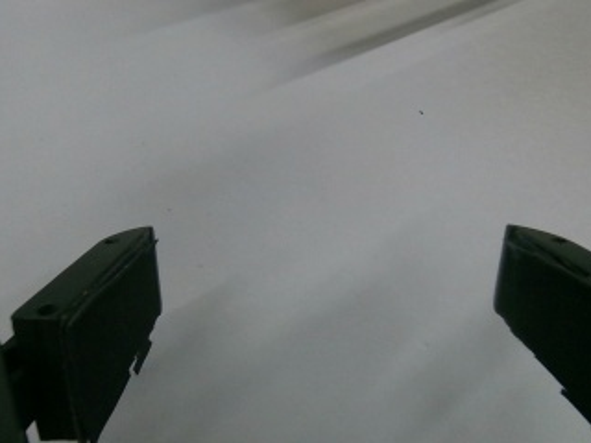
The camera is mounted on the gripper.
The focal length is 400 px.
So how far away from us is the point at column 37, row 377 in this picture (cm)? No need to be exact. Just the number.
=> 6
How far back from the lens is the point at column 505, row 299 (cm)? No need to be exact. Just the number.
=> 9
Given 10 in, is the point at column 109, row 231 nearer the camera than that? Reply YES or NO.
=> YES
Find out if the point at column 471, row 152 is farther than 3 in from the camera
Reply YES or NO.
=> YES
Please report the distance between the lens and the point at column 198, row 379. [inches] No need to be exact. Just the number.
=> 4
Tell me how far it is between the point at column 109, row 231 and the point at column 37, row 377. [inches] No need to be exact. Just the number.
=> 3
